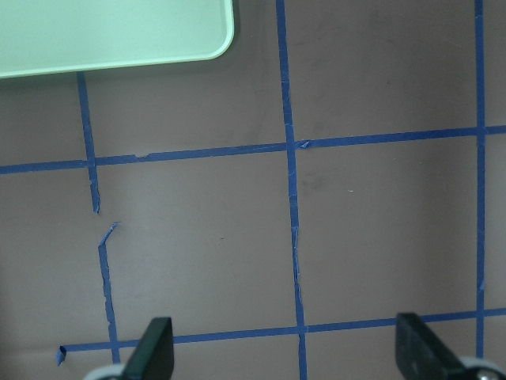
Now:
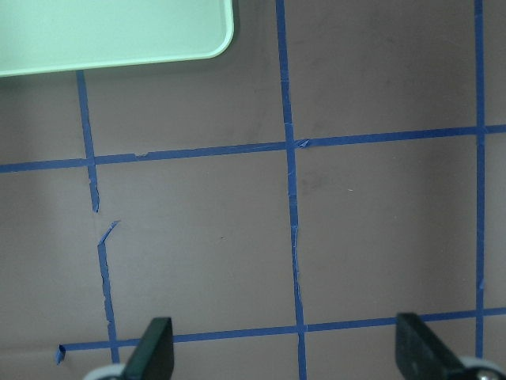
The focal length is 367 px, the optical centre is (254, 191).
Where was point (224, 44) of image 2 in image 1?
[224, 45]
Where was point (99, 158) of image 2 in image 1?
[99, 159]
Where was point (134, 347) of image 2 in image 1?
[134, 347]
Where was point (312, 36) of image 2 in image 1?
[313, 37]
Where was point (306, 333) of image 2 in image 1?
[306, 334]
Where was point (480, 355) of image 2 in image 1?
[480, 355]
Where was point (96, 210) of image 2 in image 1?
[97, 212]
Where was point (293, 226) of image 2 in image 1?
[294, 227]
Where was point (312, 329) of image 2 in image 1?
[313, 330]
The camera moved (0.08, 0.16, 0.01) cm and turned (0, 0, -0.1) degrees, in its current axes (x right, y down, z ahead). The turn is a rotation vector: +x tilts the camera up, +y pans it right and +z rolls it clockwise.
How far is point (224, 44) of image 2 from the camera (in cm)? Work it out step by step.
Match in image 1: (224, 45)
Lens distortion: small
Corrected for the turn = (224, 45) rotated by (0, 0, 0.1) degrees = (224, 45)
Disparity in y = 45 − 44 = 1 px, too small to triangulate
Depth by eye ≈ 41.8 cm
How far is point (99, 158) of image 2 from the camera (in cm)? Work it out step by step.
Match in image 1: (99, 159)
Lens distortion: small
Corrected for the turn = (99, 159) rotated by (0, 0, 0.1) degrees = (99, 159)
Disparity in y = 159 − 158 = 1 px, too small to triangulate
Depth by eye ≈ 44.6 cm
